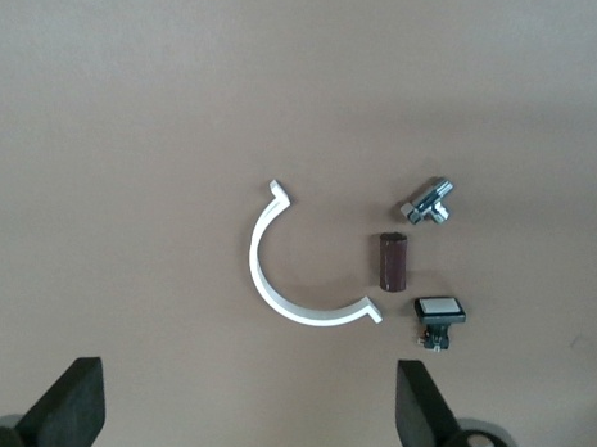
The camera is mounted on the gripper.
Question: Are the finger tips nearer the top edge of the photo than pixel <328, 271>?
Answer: no

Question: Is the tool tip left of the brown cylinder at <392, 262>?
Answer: yes

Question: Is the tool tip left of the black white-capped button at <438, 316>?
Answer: yes

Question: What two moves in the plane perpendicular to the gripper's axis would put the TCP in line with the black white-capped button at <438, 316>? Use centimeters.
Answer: right by 18.5, down by 10.3

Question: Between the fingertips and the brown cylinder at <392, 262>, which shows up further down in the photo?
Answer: the fingertips

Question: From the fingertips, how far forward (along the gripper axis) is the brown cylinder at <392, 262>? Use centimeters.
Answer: 37.7

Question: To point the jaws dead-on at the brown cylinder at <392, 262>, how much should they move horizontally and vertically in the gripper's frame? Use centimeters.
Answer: right by 13.0, down by 4.0

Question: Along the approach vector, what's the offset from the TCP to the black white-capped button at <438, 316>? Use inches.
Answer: 15.1

